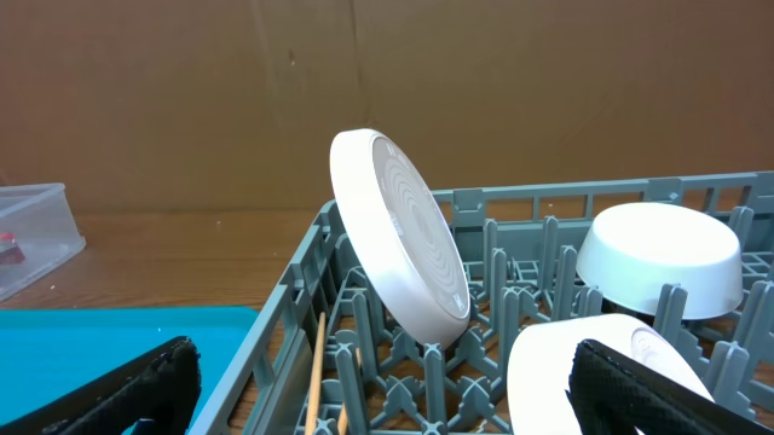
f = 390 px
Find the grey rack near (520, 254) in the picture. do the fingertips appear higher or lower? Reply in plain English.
The fingertips are lower in the picture.
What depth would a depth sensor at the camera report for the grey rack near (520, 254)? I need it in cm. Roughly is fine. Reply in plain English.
42 cm from the camera.
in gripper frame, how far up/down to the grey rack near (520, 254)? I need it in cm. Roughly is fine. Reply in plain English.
The up/down move of the end effector in its own frame that lines it up with the grey rack near (520, 254) is 14 cm down.
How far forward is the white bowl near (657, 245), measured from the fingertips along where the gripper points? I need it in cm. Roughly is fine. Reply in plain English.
19 cm more.
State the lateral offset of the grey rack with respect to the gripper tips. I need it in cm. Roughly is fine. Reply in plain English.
Around 14 cm to the right.
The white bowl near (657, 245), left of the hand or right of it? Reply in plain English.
I'm going with right.
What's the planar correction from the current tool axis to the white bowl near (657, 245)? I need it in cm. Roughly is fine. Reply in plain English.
Move 20 cm to the right and 7 cm down.
